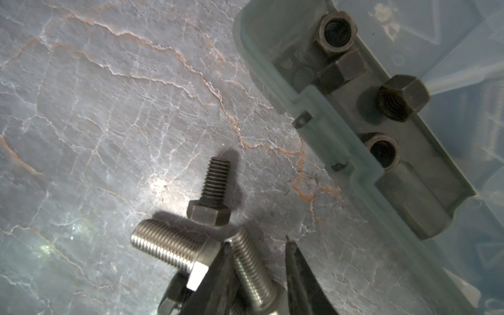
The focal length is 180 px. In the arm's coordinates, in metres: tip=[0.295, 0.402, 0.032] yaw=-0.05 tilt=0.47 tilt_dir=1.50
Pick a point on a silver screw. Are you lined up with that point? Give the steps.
Silver screw: at (252, 273)
Going straight down, the gripper lands at: (256, 244)
Error right in the picture ~ -0.002 m
Error up in the picture ~ -0.012 m
Picture right, in the arm's axes = (cos(yaw), sin(yaw)) = (cos(-0.05), sin(-0.05)) = (0.999, -0.050)
Picture up, in the arm's axes = (-sin(yaw), cos(yaw)) = (0.050, 0.999)
Move = error right * picture right + error up * picture up = -0.002 * (0.999, -0.050) + (-0.012) * (0.050, 0.999) = (-0.003, -0.012) m
Target = tip + move = (0.295, 0.402) + (-0.003, -0.012) = (0.292, 0.390) m
Length of the move = sqrt((-0.003)**2 + (-0.012)**2) = 0.012 m
Lined up (within 0.02 m)? 0.012 < 0.02, so yes
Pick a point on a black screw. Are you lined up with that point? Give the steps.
Black screw: at (172, 296)
Going straight down, the gripper lands at: (256, 244)
Error right in the picture ~ -0.048 m
Error up in the picture ~ -0.024 m
Picture right, in the arm's axes = (cos(yaw), sin(yaw)) = (cos(-0.05), sin(-0.05)) = (0.999, -0.050)
Picture up, in the arm's axes = (-sin(yaw), cos(yaw)) = (0.050, 0.999)
Move = error right * picture right + error up * picture up = -0.048 * (0.999, -0.050) + (-0.024) * (0.050, 0.999) = (-0.049, -0.022) m
Target = tip + move = (0.295, 0.402) + (-0.049, -0.022) = (0.246, 0.380) m
Length of the move = sqrt((-0.049)**2 + (-0.022)**2) = 0.054 m
Lined up (within 0.02 m)? 0.054 >= 0.02, so no
